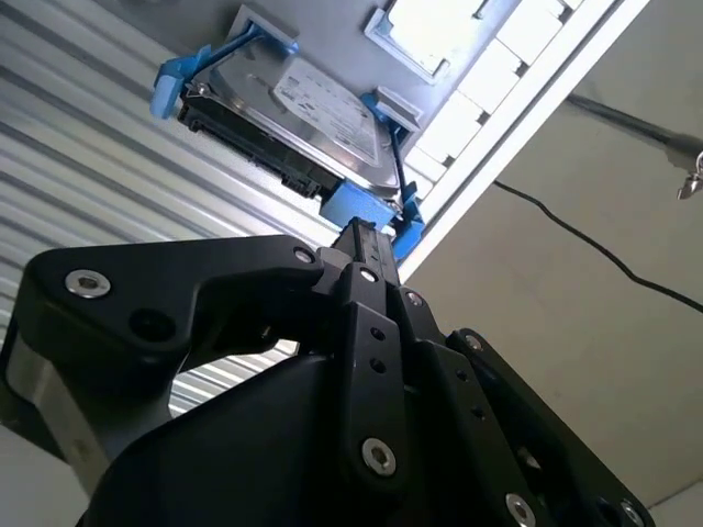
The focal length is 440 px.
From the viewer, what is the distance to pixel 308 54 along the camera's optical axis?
0.935ft

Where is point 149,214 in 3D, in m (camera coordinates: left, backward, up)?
(0.162, -0.351, 0.037)

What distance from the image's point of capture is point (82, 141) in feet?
1.046

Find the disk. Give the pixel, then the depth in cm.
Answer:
(298, 110), 19.4 cm

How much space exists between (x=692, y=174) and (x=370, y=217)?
42.8 centimetres

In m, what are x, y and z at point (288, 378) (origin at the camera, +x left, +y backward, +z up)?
(0.012, -0.083, -0.023)

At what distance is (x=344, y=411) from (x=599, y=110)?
2.197ft

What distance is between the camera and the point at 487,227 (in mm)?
1284

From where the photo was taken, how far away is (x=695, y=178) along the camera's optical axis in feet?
1.426

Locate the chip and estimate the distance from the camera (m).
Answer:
(434,22), 0.264 m

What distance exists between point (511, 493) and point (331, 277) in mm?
70

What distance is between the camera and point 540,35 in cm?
28.6

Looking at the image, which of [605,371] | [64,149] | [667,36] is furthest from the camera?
[605,371]

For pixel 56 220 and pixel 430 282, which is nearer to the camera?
pixel 56 220

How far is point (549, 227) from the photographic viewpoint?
1286 millimetres

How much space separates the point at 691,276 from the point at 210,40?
1629 millimetres

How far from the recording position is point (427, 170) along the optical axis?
1.101 feet

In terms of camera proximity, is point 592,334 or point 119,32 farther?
point 592,334

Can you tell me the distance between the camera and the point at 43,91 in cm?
30.0
